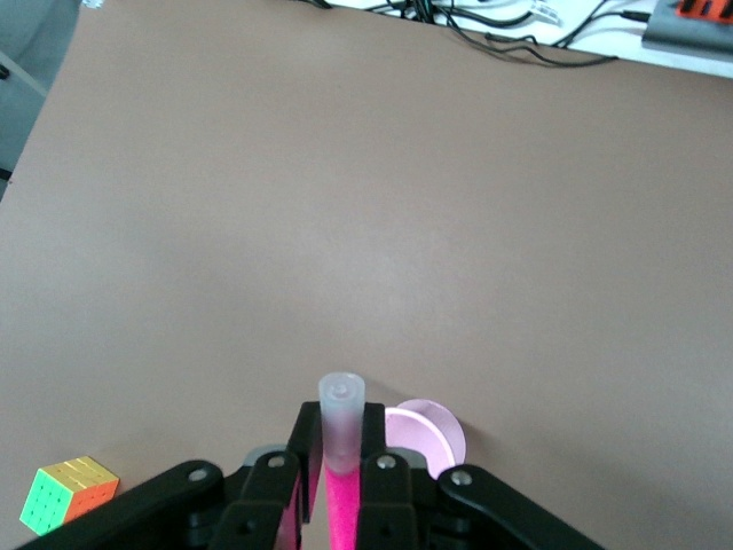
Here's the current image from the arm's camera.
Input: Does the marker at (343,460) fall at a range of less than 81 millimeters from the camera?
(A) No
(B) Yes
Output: (A) No
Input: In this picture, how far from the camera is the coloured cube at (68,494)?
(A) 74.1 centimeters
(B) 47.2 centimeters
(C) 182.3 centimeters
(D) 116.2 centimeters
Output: (B) 47.2 centimeters
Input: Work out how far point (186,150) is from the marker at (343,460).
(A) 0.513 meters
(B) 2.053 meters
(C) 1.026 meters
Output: (A) 0.513 meters
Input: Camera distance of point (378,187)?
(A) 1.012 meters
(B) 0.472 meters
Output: (B) 0.472 meters
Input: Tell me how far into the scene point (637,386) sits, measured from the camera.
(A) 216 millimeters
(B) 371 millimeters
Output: (B) 371 millimeters
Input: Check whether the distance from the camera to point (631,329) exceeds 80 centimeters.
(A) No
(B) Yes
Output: (A) No
